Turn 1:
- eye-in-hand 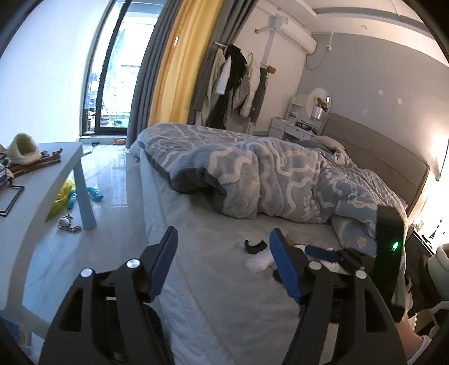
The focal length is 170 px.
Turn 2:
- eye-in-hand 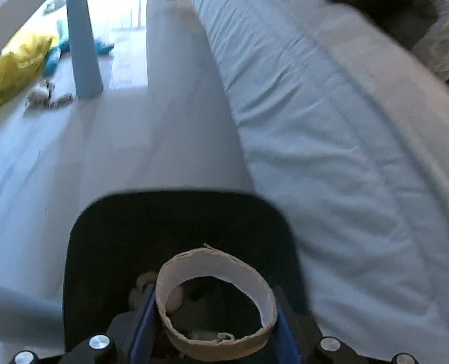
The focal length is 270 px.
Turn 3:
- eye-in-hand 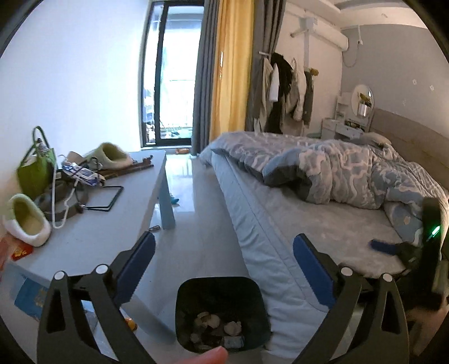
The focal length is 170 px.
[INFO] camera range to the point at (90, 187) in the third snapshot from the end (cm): 92
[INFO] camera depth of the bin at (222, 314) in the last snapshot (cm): 52
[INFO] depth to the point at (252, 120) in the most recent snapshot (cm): 191
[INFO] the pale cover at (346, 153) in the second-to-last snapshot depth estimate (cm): 23
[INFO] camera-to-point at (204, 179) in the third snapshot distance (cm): 155
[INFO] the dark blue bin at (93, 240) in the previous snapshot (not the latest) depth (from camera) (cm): 24
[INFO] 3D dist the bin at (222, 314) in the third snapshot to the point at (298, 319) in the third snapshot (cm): 39
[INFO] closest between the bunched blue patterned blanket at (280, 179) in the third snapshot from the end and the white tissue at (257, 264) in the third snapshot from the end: white tissue
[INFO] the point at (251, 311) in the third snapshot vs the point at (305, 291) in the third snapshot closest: point at (305, 291) in the third snapshot
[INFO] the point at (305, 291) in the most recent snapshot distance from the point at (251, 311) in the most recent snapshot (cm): 25
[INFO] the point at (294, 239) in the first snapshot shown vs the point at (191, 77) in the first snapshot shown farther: point at (191, 77) in the first snapshot shown
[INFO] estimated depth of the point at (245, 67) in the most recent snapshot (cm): 166
